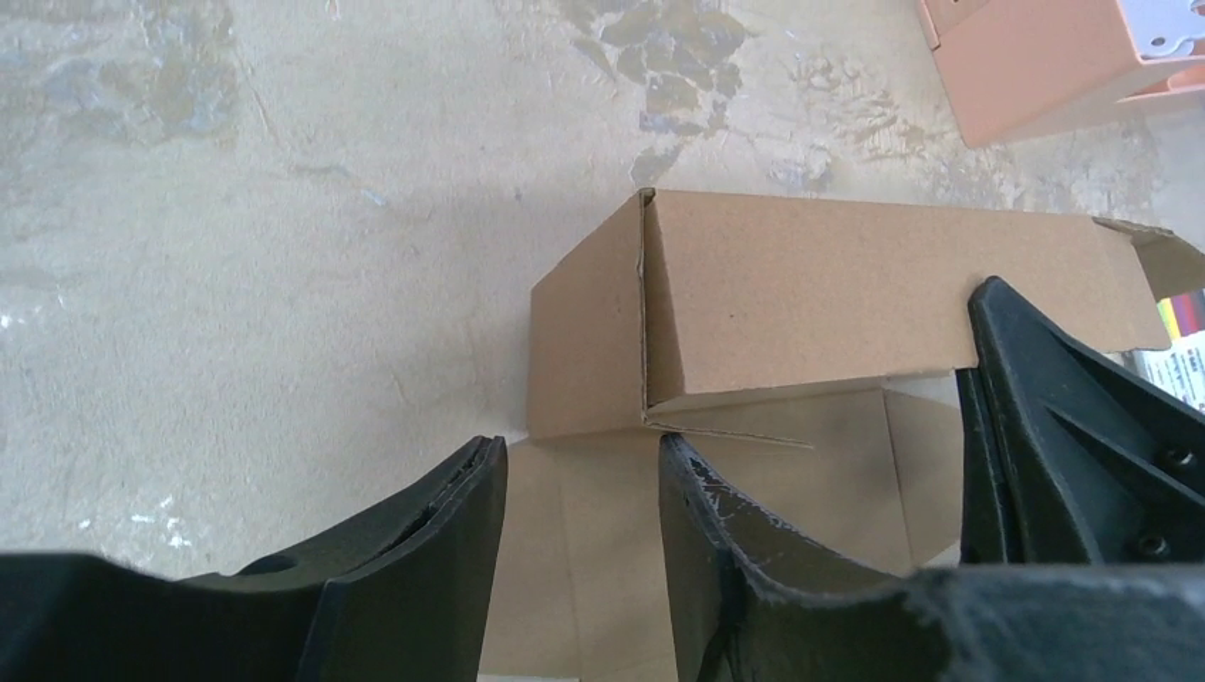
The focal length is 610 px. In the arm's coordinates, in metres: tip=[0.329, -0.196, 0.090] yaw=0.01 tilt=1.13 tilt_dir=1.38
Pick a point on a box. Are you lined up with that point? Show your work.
Box: pixel (750, 323)
Where the gripper would land if lowered straight down: (502, 467)
Gap right in the picture ≈ 0.030 m
Gap up in the picture ≈ 0.028 m
Picture right, in the arm's axes = (cos(yaw), sin(yaw)) = (cos(0.01), sin(0.01)) = (1.000, 0.010)
Picture up, in the arm's axes = (-sin(yaw), cos(yaw)) = (-0.010, 1.000)
Move = gap right × picture right + gap up × picture up = 0.030 × (1.000, 0.010) + 0.028 × (-0.010, 1.000) = (0.030, 0.028) m
New position = tip + move = (0.329, -0.196) + (0.030, 0.028) = (0.359, -0.168) m
Length of the move = √(0.030² + 0.028²) = 0.041 m
Lined up (within 0.02 m)? 0.041 ≥ 0.02, so no
